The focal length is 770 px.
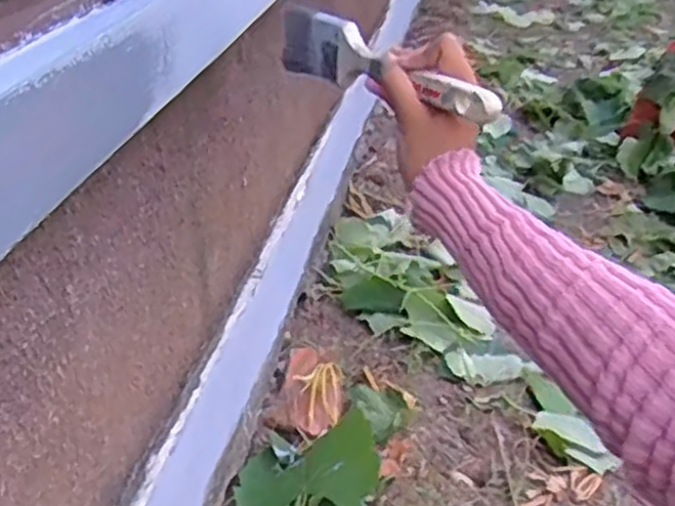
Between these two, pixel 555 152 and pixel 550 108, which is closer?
pixel 555 152

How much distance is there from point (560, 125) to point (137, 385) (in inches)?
58.88

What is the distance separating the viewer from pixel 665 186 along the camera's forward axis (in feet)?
5.288

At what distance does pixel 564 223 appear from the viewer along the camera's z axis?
1534 millimetres

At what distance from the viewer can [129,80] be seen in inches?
19.77

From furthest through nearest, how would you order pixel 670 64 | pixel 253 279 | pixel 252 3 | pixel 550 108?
1. pixel 550 108
2. pixel 670 64
3. pixel 253 279
4. pixel 252 3

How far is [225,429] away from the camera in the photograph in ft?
2.845

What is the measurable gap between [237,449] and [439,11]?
2259 millimetres

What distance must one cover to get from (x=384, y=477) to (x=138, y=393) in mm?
382

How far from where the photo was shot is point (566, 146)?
1.781 metres

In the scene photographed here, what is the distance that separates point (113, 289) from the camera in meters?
0.544

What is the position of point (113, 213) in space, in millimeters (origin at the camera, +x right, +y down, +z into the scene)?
(-159, -28, 532)

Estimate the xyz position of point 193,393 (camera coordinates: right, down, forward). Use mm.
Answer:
(-140, 136, 730)

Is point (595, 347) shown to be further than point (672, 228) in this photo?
No

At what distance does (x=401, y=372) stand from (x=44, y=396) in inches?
26.58

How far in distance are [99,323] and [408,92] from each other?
0.265 meters

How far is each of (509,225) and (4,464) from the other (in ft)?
1.080

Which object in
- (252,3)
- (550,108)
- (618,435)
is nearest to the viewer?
(618,435)

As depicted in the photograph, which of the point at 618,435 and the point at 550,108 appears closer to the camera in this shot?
the point at 618,435

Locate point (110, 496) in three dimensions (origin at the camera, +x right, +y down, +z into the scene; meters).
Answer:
(-0.175, 0.187, 0.574)

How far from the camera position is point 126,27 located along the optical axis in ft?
1.612

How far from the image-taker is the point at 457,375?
1.080 m

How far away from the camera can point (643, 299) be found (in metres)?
0.417
